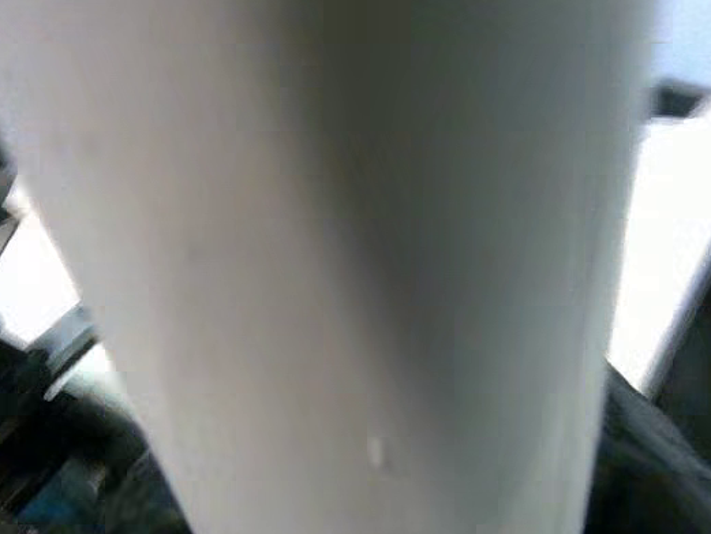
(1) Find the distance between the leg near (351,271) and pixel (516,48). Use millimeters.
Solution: 27 millimetres
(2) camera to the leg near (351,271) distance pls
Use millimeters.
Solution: 54 millimetres
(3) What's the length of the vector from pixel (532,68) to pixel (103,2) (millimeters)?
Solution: 40 millimetres
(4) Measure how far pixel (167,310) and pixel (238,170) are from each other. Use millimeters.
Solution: 14 millimetres
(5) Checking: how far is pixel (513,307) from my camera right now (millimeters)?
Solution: 59 millimetres
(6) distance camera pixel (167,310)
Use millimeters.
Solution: 50 millimetres
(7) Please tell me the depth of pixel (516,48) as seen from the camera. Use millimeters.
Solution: 55 millimetres
